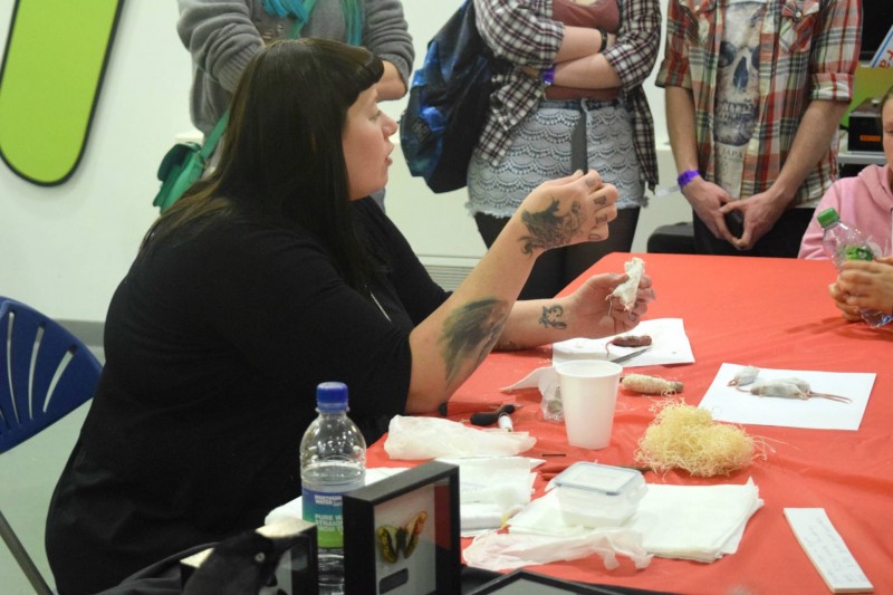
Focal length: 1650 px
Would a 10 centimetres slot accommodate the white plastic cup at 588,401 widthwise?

Yep

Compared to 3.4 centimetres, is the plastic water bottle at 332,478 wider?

Yep

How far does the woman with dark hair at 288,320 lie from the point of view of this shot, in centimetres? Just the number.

194.1

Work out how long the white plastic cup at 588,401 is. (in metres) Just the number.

0.100

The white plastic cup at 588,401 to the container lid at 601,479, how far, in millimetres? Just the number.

254

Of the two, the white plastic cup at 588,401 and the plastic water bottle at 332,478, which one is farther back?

white plastic cup

